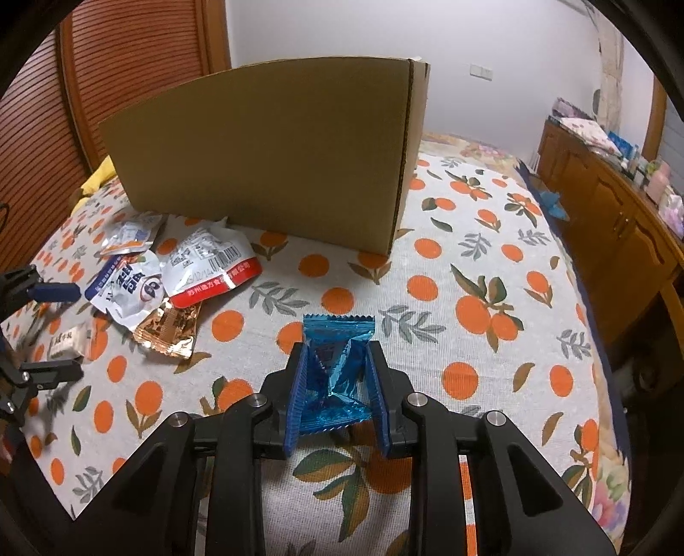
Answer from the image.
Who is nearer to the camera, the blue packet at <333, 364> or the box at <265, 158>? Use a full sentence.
Of the blue packet at <333, 364> and the box at <265, 158>, nearest the camera position is the blue packet.
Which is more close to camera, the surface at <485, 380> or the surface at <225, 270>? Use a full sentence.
Weighing the surface at <485, 380> against the surface at <225, 270> for camera distance, the nearer is the surface at <485, 380>.
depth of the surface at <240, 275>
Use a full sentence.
From the look of it, the surface at <240, 275> is 0.152 m from the camera.
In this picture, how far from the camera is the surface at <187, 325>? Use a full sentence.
The image puts the surface at <187, 325> at a depth of 0.128 m.
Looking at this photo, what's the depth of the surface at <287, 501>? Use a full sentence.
Looking through the camera, the surface at <287, 501> is about 0.081 m away.
